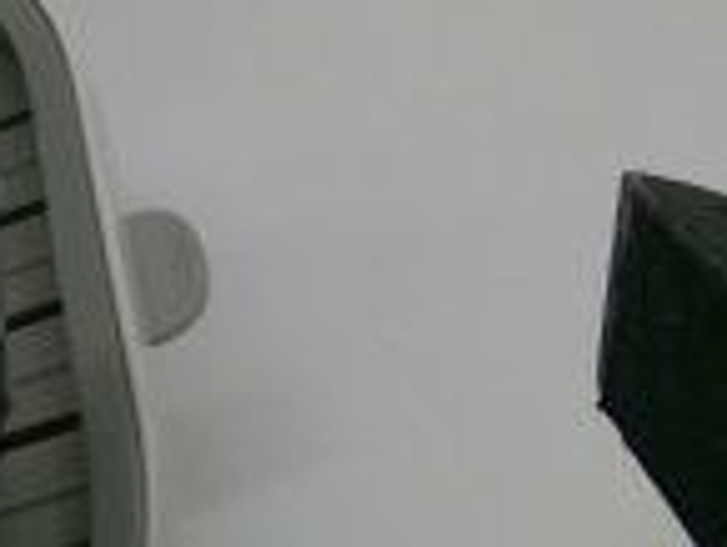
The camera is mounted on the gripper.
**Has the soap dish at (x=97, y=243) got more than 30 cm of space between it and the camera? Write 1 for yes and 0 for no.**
0

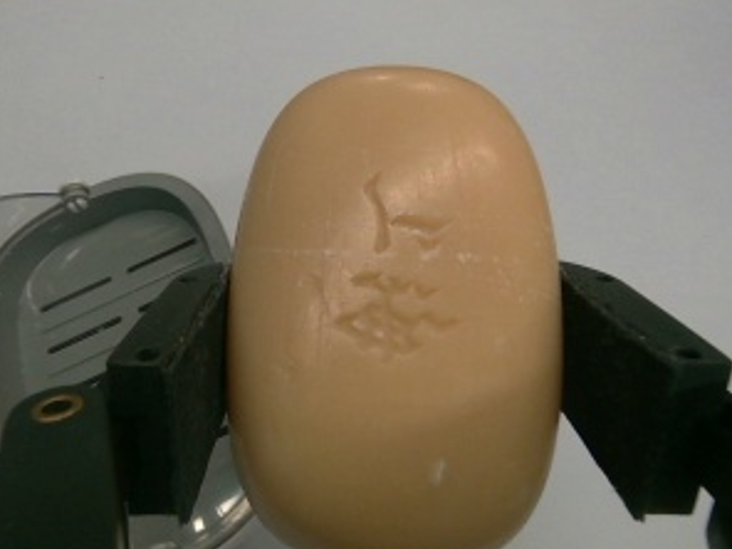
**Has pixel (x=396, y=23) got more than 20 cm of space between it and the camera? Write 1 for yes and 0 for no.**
1

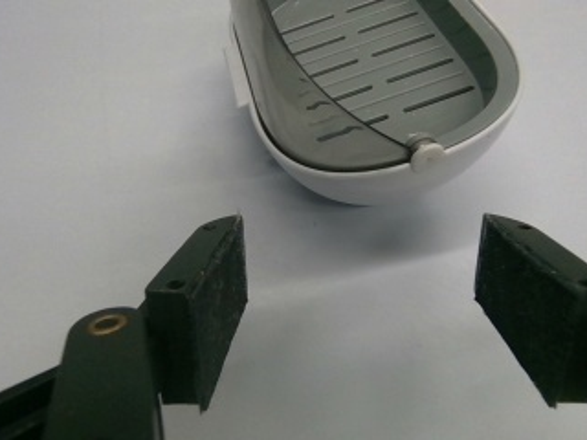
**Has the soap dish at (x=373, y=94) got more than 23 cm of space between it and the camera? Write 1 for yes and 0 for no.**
0

